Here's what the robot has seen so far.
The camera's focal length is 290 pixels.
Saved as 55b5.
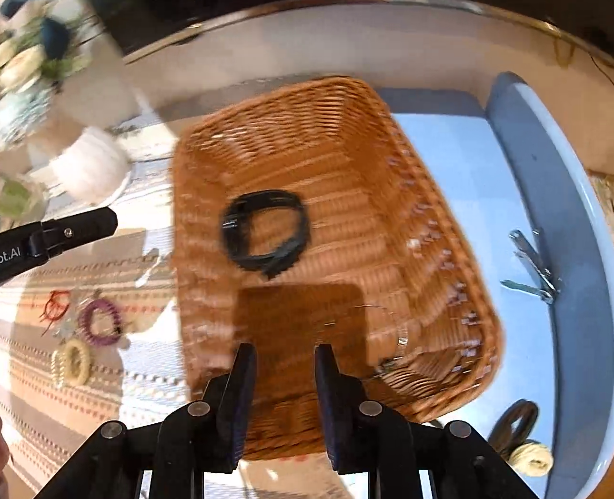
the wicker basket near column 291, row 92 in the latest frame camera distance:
251 mm
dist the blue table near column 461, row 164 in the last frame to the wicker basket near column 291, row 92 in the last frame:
182 mm
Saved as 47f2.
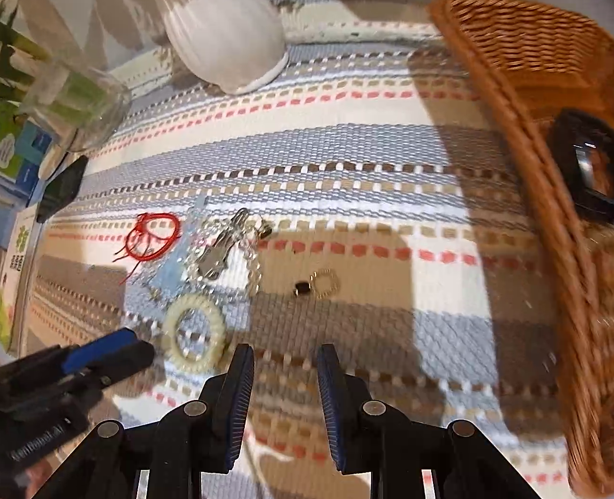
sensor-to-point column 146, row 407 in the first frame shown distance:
215 mm
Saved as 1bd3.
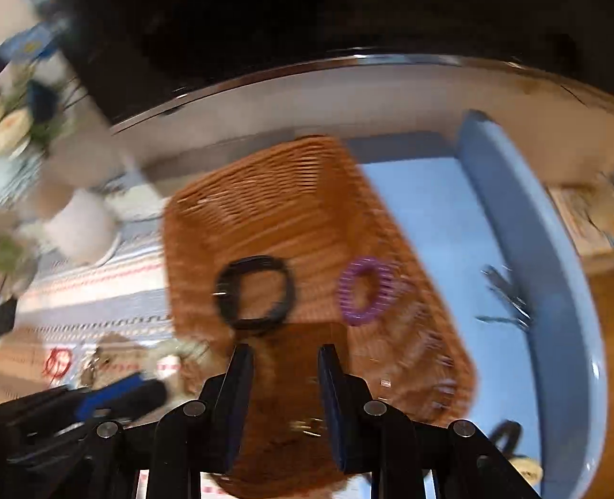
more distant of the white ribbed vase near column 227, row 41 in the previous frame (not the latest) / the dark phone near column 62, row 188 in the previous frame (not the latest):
The dark phone
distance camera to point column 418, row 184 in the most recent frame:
321 mm
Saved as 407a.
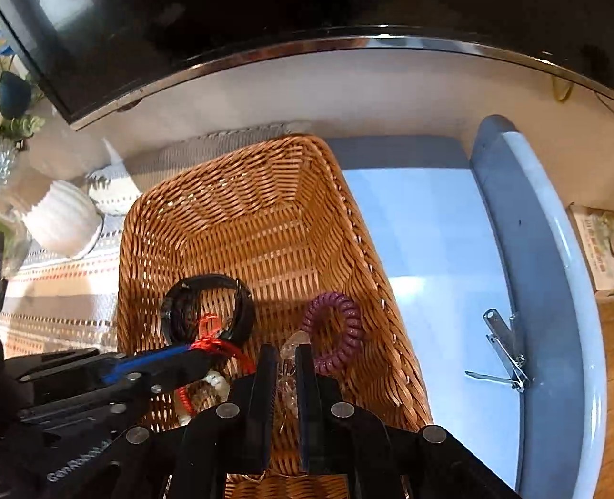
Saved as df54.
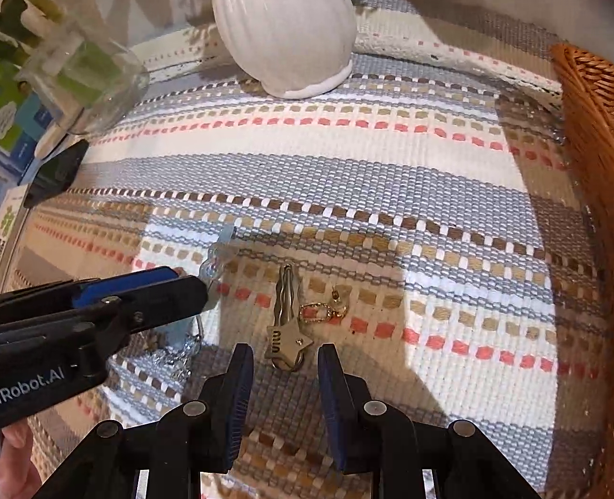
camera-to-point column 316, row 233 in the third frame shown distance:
292 mm
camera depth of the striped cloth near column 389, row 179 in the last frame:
159 mm
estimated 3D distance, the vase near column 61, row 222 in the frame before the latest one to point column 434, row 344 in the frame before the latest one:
415 mm
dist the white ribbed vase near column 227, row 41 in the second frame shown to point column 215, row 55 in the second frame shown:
17 mm
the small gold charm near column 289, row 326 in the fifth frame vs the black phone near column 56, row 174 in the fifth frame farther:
The black phone
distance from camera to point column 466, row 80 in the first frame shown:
296 mm
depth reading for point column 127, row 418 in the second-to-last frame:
84 mm
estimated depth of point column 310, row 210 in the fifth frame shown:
162 mm
